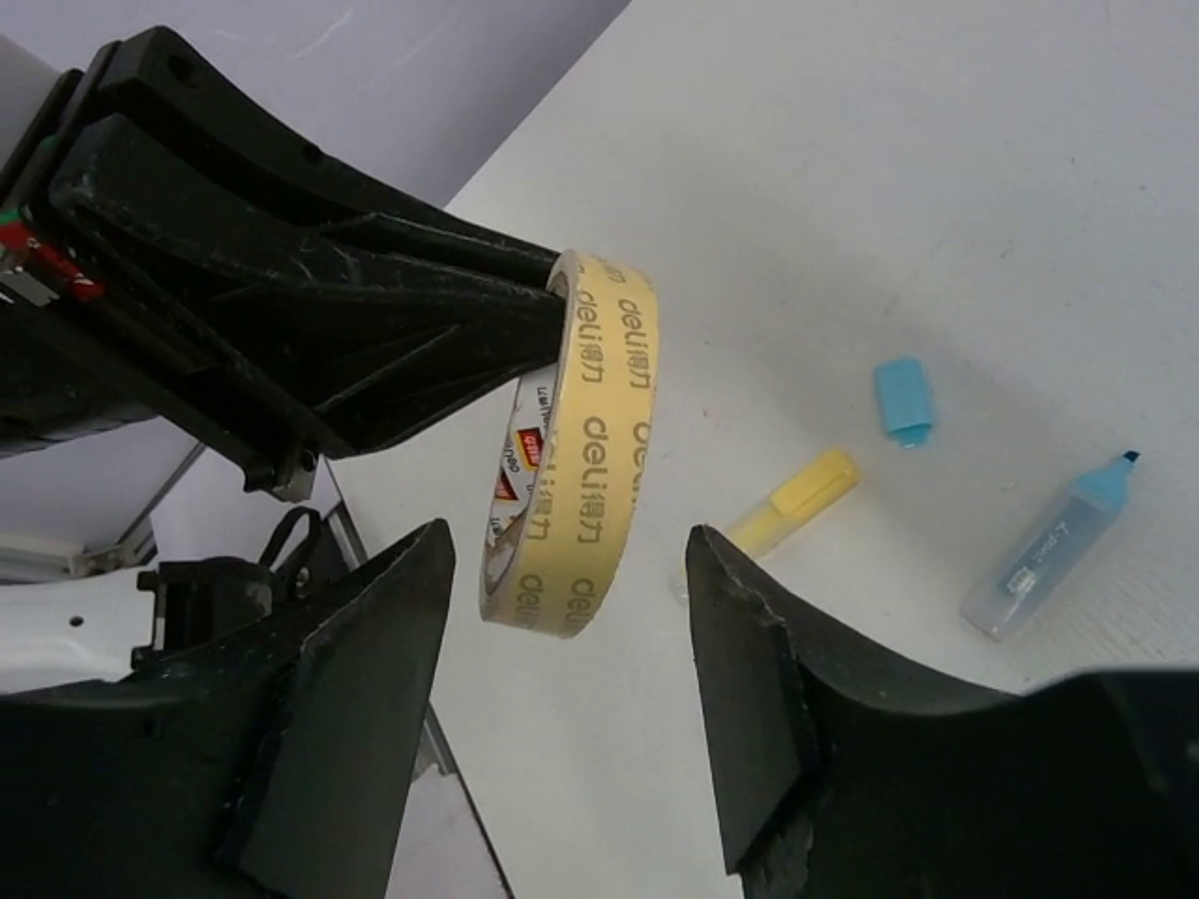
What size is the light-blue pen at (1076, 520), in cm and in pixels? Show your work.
True size ≈ 10.4 cm
Endpoints: (980, 628), (1137, 454)
Size in pixels = √((1137 - 980)² + (628 - 454)²) = 234 px
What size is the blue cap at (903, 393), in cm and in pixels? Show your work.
True size ≈ 4.6 cm
Endpoints: (898, 358), (912, 445)
Size in pixels = √((912 - 898)² + (445 - 358)²) = 88 px
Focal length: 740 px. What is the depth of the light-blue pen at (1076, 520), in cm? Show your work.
Distance = focal length · true size / size in pixels = 740 · 10.4 / 234 = 32.9 cm
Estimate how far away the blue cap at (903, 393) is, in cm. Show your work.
Distance = focal length · true size / size in pixels = 740 · 4.6 / 88 = 38.7 cm
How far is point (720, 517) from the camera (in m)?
0.425
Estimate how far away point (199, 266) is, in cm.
16.1
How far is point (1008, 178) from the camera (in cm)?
39.7
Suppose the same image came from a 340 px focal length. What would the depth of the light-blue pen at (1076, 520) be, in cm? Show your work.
Distance = focal length · true size / size in pixels = 340 · 10.4 / 234 = 15.1 cm
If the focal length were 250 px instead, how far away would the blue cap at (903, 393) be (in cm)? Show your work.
Distance = focal length · true size / size in pixels = 250 · 4.6 / 88 = 13.1 cm
